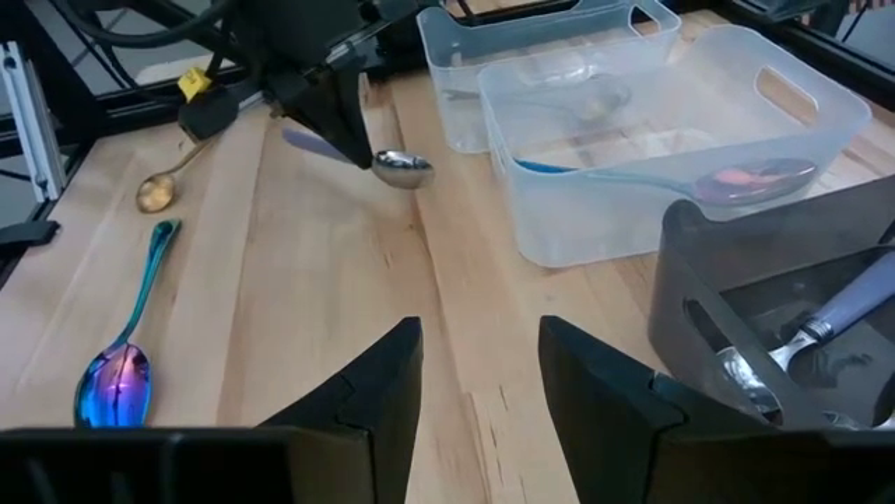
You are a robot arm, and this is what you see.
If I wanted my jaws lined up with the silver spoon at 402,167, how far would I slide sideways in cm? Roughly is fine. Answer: For the silver spoon at 402,167: 4 cm to the left.
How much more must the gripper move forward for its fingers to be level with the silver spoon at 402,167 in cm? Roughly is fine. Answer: Approx. 25 cm.
